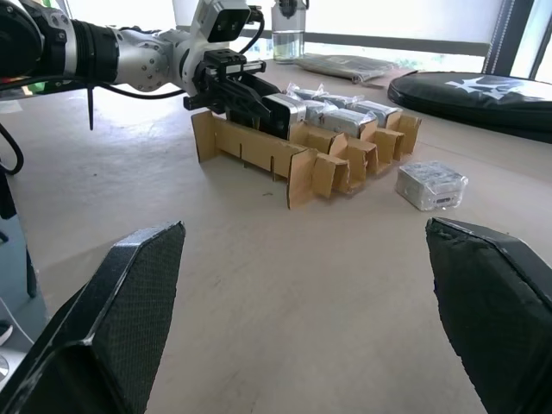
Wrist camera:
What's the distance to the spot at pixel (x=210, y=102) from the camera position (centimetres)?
34.0
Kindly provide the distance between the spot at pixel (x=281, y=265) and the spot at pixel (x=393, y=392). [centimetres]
9.6
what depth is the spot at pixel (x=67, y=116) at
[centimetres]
50.1
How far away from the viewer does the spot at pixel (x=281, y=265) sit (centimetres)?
21.9
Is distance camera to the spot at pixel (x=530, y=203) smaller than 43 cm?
yes
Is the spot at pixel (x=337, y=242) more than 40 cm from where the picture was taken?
no
